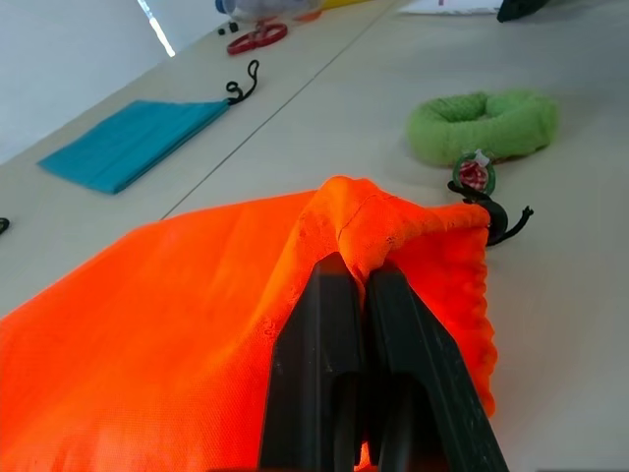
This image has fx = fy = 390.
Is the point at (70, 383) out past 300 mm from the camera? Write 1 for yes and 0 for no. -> 0
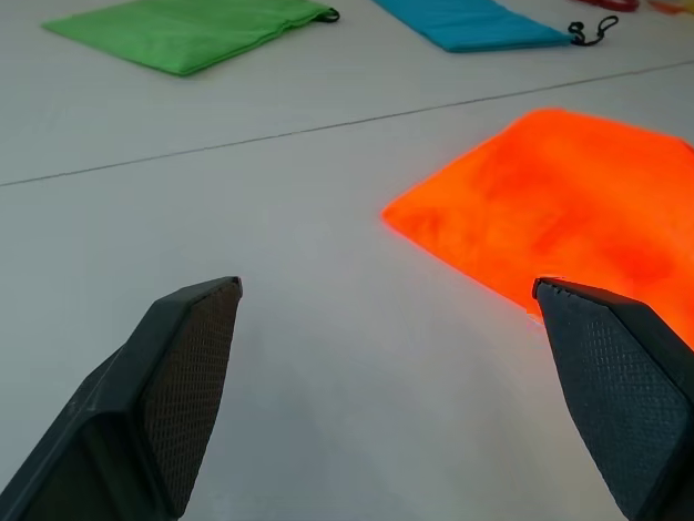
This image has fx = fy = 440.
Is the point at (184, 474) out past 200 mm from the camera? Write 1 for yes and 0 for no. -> 0
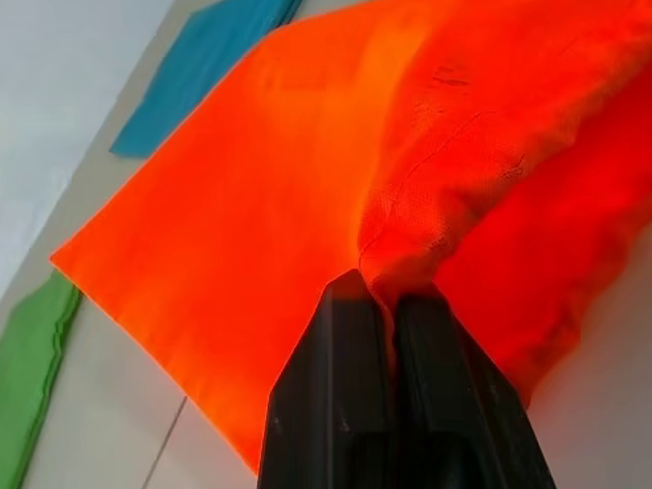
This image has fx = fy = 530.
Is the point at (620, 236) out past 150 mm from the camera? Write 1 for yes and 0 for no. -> 0
